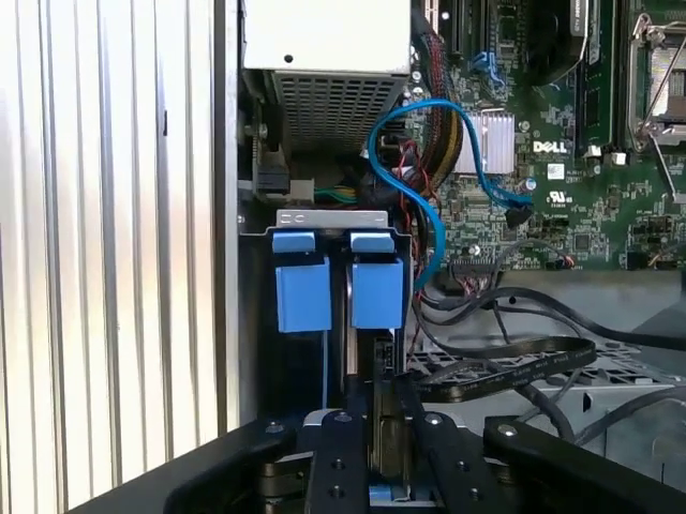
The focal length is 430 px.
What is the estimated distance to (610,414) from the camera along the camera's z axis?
0.227m

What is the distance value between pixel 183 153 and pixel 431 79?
0.182m

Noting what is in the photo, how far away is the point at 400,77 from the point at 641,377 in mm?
234

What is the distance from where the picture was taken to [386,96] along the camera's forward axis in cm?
18.1

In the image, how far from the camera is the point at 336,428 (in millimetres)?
104

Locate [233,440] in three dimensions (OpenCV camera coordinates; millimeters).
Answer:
(-25, 41, 98)

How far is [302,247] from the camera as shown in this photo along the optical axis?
0.540 feet

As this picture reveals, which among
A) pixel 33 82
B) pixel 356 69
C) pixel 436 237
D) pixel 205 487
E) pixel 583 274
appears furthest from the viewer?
pixel 583 274

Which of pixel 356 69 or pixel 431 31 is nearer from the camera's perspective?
pixel 356 69

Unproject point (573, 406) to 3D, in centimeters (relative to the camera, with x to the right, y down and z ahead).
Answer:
(13.3, 8.2, 24.1)

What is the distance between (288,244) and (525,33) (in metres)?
0.252

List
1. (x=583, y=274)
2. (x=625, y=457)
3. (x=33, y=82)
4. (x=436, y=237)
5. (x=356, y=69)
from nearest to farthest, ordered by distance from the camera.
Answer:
(x=356, y=69), (x=436, y=237), (x=625, y=457), (x=33, y=82), (x=583, y=274)

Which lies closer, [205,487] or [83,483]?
[205,487]

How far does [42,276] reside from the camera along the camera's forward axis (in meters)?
0.297

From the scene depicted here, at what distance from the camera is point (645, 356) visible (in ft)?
0.926

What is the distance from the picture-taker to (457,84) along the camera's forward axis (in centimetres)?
30.4

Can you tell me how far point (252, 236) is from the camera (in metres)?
0.163

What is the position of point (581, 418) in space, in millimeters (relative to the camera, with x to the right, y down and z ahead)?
(137, 89, 241)

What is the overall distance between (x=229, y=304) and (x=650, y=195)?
13.20 inches

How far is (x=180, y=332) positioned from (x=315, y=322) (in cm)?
18.1

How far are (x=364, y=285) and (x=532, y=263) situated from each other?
201mm

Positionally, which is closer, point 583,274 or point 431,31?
point 431,31

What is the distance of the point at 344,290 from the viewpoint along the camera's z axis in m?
0.179
